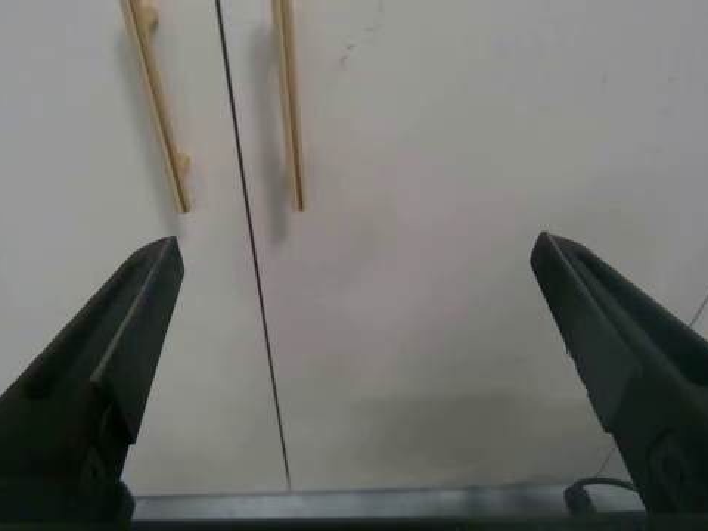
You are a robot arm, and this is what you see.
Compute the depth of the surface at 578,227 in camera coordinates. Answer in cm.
38.3
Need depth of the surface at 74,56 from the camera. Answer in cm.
26.2
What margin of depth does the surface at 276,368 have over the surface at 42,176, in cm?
15.0
